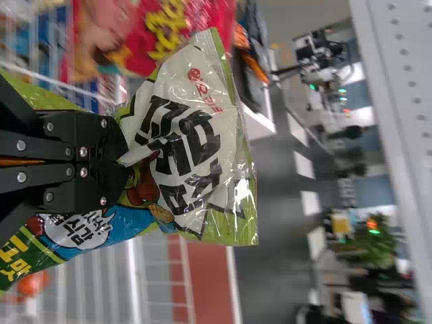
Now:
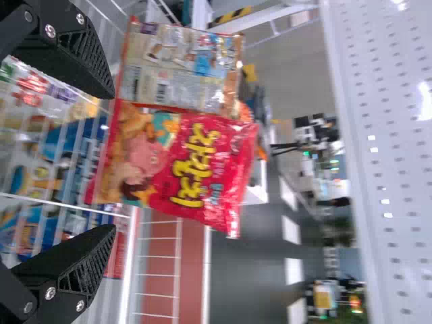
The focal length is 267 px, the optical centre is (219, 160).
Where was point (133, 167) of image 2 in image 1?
[102, 29]
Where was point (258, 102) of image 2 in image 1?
[251, 18]
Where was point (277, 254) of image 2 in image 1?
[293, 188]
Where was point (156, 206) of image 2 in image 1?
[134, 67]
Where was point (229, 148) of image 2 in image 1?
out of view
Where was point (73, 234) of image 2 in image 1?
hidden
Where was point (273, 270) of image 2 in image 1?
[290, 203]
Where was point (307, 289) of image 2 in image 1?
[325, 218]
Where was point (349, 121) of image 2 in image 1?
out of view
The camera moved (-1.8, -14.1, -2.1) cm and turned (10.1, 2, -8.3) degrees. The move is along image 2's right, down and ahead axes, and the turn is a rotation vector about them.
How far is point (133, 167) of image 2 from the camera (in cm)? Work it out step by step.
Match in image 1: (102, 29)
Lens distortion: small
With the camera's turn undone = (102, 29) rotated by (-10.1, -2, 8.3) degrees = (115, 67)
Shift in y = 67 - 167 = -100 px
Pixels from centre = 67 - 160 = -93 px
Depth = (focal length * move down - pixels from centre * move ahead) / shift = (267 * (-14.1) - (-93) * (-2.1)) / (-100) = (-3764.7 - 195.3) / (-100) = -3960 / (-100) = 39.6 cm
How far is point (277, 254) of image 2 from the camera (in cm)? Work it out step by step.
Match in image 1: (293, 188)
Lens distortion: small
With the camera's turn undone = (293, 188) rotated by (-10.1, -2, 8.3) degrees = (277, 247)
Shift in y = 247 - 254 = -7 px, too small to triangulate
Estimated depth ≈ 456.2 cm
